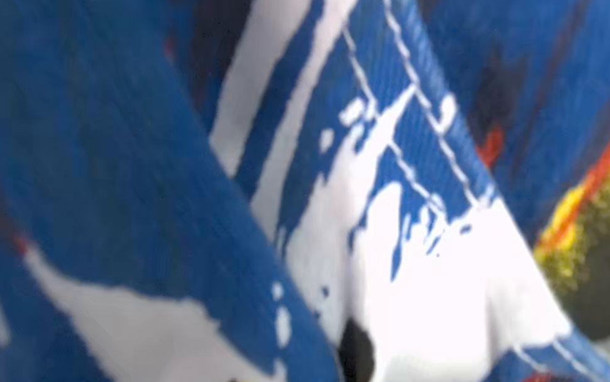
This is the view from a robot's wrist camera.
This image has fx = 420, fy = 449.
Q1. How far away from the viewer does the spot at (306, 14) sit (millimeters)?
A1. 61

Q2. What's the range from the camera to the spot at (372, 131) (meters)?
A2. 0.061

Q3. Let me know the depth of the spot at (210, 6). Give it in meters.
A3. 0.069

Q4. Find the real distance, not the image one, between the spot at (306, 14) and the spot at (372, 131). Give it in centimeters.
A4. 1.9

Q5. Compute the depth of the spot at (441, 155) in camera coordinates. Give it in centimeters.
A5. 5.8

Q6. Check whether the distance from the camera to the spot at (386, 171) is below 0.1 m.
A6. yes

